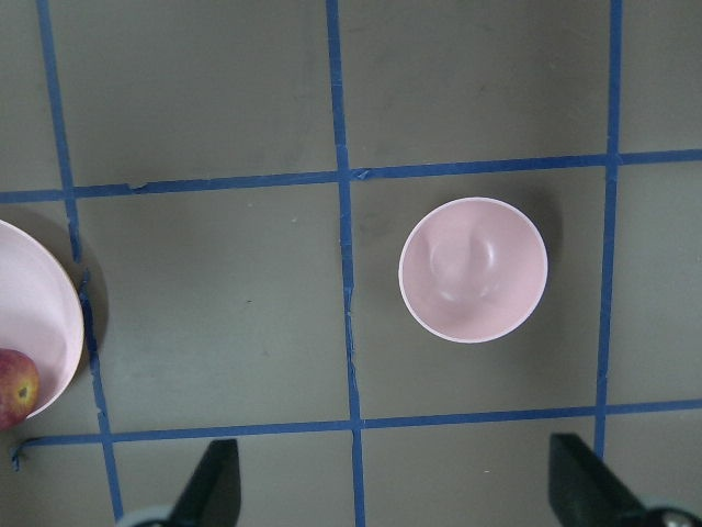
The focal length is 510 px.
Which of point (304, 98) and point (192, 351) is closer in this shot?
point (304, 98)

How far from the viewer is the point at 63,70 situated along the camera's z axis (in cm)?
42.6

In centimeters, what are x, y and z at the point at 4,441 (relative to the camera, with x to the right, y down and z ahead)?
(-33.9, 17.2, 49.3)

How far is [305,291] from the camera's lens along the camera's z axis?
1.524 feet

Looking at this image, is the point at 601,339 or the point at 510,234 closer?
the point at 510,234

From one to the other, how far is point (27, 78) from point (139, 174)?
0.391 ft

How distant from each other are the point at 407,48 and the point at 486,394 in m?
0.320

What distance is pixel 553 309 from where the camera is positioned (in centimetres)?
46.9

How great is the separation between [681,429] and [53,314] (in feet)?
1.984

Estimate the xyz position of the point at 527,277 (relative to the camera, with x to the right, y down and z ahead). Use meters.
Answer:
(0.145, 0.010, 0.424)

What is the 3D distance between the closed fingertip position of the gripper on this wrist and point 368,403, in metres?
0.335

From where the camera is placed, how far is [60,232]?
17.80 inches

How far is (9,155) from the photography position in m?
0.439

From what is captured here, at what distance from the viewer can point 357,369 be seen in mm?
480

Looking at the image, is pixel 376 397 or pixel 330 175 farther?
pixel 376 397

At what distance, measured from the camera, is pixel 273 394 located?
1.591 ft

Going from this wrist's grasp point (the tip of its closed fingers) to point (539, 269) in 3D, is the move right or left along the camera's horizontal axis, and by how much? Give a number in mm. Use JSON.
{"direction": "right", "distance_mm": 139}

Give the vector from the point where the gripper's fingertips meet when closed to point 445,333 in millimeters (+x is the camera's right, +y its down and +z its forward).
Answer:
(65, -1, 262)

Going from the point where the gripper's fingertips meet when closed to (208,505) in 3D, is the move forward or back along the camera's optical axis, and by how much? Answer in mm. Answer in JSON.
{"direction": "back", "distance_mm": 45}

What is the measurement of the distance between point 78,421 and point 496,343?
406 millimetres

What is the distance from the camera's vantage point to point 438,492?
506 mm

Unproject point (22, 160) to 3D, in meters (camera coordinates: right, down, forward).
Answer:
(-0.286, -0.091, 0.440)

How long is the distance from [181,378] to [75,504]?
17.9 cm

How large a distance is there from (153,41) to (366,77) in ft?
0.590

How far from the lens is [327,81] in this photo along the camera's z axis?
0.428m
